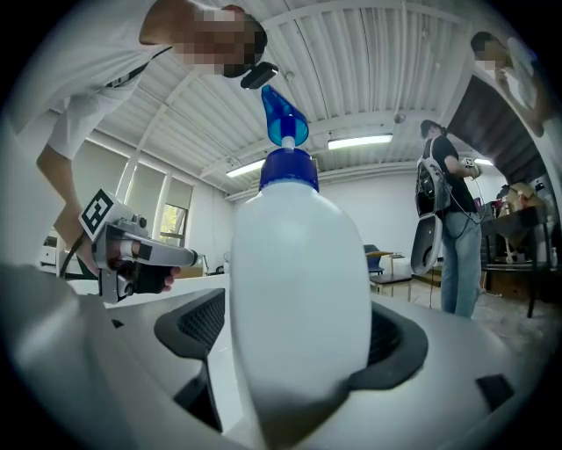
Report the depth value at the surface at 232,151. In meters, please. 2.729
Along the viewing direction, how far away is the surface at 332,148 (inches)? 84.2
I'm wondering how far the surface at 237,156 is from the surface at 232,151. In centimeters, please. 23.6
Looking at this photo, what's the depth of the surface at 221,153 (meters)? 2.749
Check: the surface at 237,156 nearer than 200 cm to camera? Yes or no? no
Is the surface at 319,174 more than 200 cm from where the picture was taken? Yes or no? yes
